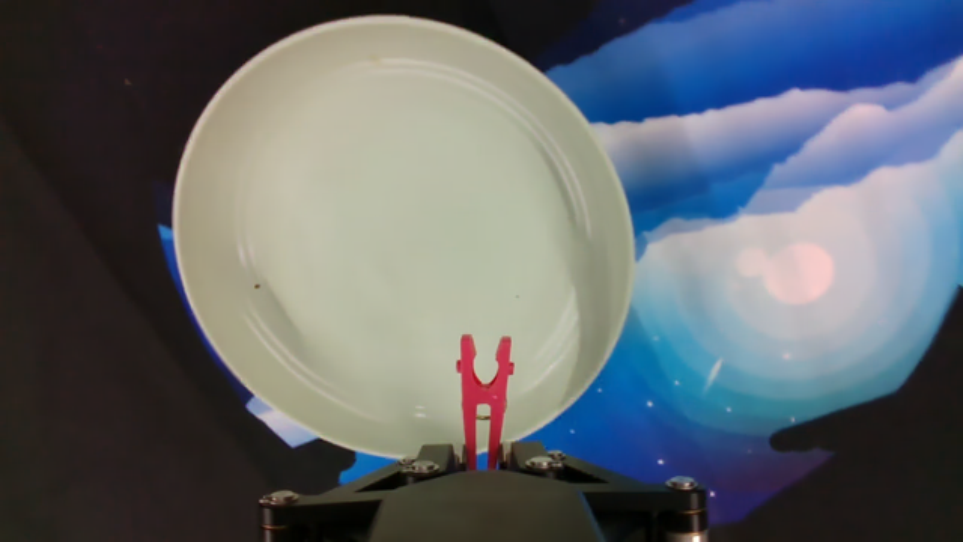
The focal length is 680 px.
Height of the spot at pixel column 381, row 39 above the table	2.2 cm.
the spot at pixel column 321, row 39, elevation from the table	2.7 cm.
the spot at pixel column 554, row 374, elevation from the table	1.7 cm.
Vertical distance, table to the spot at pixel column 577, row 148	2.2 cm.
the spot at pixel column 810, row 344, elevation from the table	0.0 cm.
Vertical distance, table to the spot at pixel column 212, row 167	2.1 cm.
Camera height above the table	29.5 cm.
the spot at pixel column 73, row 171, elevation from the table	0.0 cm.
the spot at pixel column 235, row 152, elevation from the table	1.7 cm.
